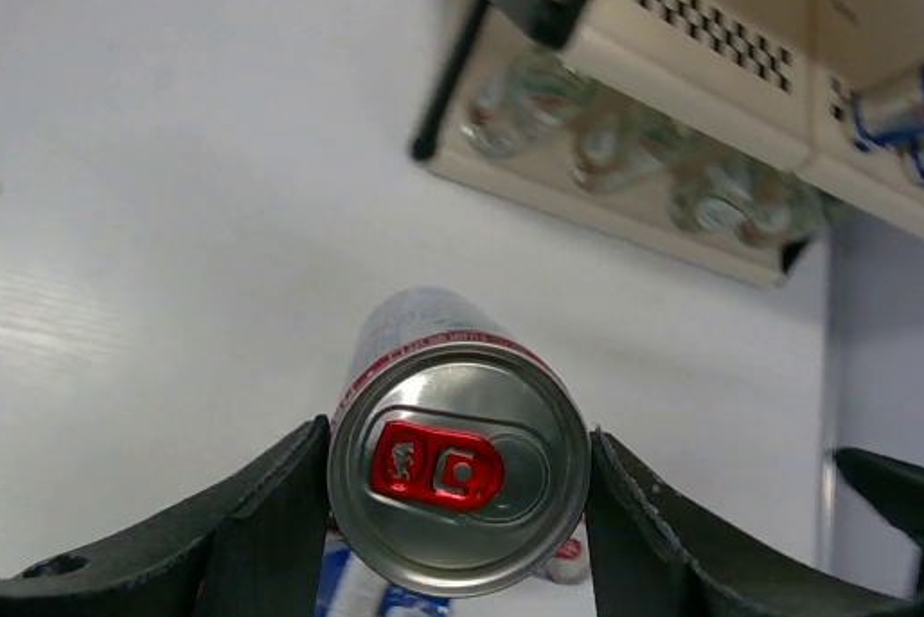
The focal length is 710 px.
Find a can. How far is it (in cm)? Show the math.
Position in the image: (461, 443)
Endpoints: (416, 591), (501, 329)
Span in pixels = √((501 − 416)² + (591 − 329)²) = 275 px
Actual span ≈ 5.3 cm
Distance = focal length × actual span / span in pixels = 710 × 5.3 / 275 = 13.7 cm
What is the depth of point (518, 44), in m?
0.626
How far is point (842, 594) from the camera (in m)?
0.066
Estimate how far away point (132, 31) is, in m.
0.516
